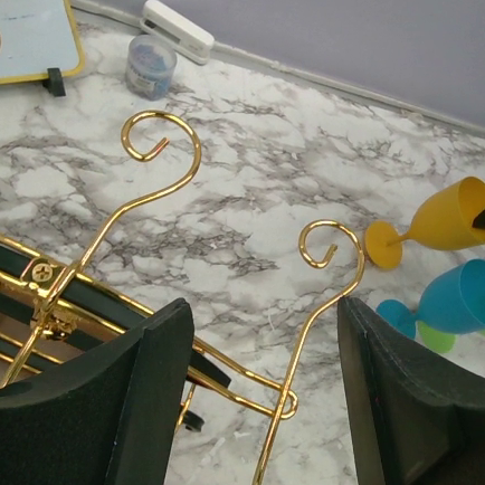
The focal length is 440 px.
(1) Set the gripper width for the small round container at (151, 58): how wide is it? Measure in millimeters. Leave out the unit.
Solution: 54
